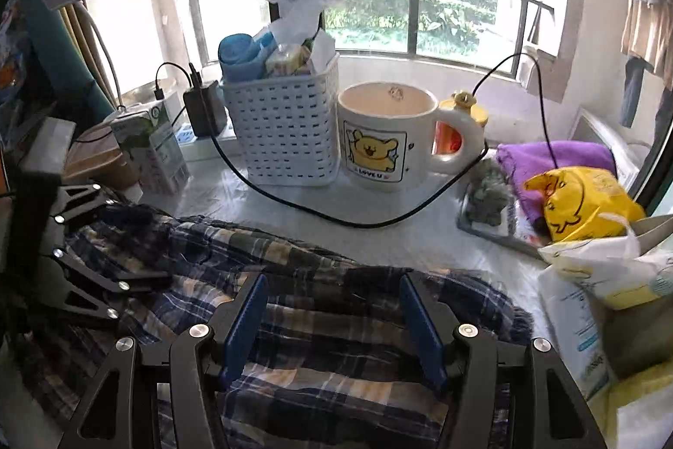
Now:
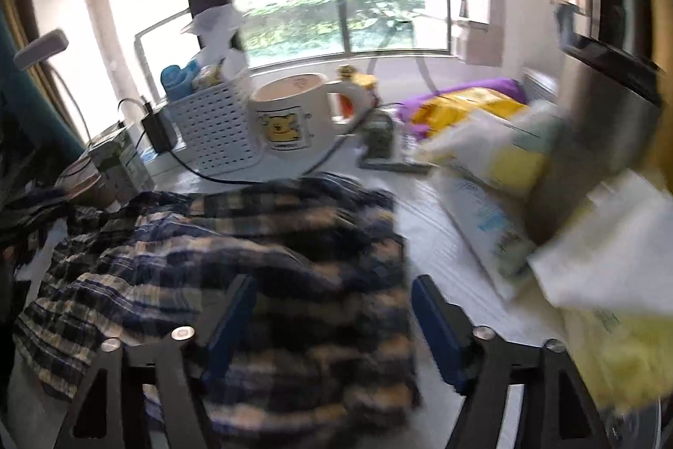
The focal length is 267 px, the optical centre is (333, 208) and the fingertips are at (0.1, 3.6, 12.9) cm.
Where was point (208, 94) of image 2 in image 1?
[286, 84]
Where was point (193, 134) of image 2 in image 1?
[253, 132]
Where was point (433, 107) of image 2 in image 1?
[556, 179]
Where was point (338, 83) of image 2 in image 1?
[451, 112]
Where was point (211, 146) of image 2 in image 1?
[273, 151]
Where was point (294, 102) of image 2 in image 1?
[400, 126]
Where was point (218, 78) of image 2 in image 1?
[303, 66]
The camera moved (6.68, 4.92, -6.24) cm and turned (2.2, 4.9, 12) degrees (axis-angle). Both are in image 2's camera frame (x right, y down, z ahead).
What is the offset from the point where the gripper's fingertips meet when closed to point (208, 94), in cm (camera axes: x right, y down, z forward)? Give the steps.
Same point in image 1: (286, 84)
Lens distortion: too large to triangulate
Depth by eye ≈ 25.6 cm
Right of the camera ≈ -14.0 cm
Down from the camera ≈ -12.9 cm
From the fingertips = (right, down, depth) - fingertips = (-14.0, -12.9, 25.6) - (0.1, 3.6, 12.9) = (-14.1, -16.5, 12.7) cm
Would closing now pinch that exact spot? no
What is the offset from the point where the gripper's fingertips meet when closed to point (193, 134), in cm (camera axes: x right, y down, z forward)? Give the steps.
Same point in image 1: (253, 132)
Lens distortion: too large to triangulate
Depth by eye ≈ 28.9 cm
Right of the camera ≈ -17.3 cm
Down from the camera ≈ -9.2 cm
From the fingertips = (right, down, depth) - fingertips = (-17.3, -9.2, 28.9) - (0.1, 3.6, 12.9) = (-17.4, -12.8, 16.0) cm
Would closing now pinch that exact spot? no
